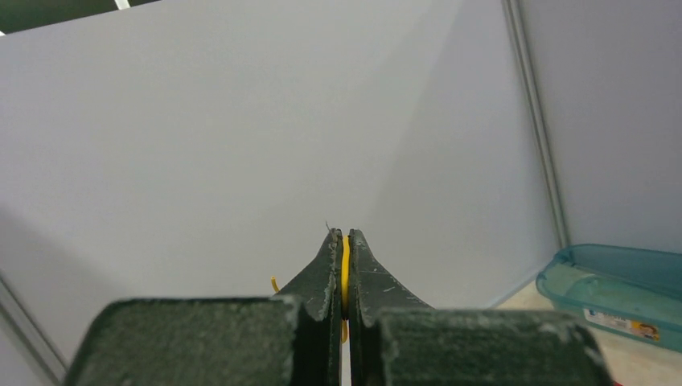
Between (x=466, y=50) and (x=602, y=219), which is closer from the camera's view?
(x=466, y=50)

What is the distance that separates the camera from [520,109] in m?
0.948

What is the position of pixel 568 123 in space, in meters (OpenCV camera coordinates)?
(0.581, -0.183, 0.904)

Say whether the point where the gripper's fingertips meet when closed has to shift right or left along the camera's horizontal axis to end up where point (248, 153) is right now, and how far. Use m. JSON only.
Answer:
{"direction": "left", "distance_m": 0.194}

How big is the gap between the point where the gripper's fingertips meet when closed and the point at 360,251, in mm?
31

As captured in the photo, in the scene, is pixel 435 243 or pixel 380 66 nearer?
pixel 380 66

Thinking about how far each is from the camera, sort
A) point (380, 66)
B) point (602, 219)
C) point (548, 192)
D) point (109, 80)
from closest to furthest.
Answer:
point (109, 80)
point (380, 66)
point (602, 219)
point (548, 192)

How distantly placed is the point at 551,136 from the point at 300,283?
1067 mm

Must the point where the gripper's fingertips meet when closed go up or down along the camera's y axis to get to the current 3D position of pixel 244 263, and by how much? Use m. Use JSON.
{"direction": "down", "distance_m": 0.123}

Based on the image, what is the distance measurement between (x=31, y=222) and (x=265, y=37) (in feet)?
1.673

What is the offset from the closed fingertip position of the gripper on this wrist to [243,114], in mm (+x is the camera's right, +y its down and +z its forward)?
(-200, -171, 521)

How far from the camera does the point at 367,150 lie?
78.3 centimetres

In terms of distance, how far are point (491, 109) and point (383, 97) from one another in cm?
32.4

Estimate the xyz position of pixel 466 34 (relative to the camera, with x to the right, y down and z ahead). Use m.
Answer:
(0.294, -0.392, 0.850)

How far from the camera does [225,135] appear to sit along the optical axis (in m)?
0.661

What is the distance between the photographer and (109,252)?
0.608m

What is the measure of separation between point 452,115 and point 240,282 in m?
0.627

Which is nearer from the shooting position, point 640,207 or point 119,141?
point 119,141

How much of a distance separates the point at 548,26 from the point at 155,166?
0.942 m

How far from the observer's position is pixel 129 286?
2.057 ft

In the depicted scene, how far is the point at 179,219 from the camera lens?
2.121 ft

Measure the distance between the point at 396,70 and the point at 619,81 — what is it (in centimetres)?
49.2

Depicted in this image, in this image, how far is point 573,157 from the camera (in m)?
0.927

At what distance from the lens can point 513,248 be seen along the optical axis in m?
0.999

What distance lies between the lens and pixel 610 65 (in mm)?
764

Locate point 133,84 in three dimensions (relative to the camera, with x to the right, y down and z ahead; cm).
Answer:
(-36.6, -18.8, 59.1)

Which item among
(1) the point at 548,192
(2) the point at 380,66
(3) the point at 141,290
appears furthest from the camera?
(1) the point at 548,192
